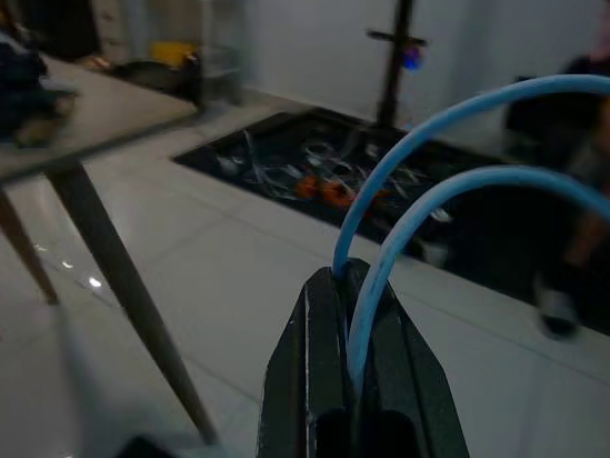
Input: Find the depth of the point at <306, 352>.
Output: 0.07 meters
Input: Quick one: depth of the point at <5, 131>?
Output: 0.48 meters
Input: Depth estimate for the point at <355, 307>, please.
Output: 0.08 meters
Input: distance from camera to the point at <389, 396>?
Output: 0.07 meters
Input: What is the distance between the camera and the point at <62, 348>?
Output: 1.11 meters
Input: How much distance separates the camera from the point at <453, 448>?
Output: 0.07 meters
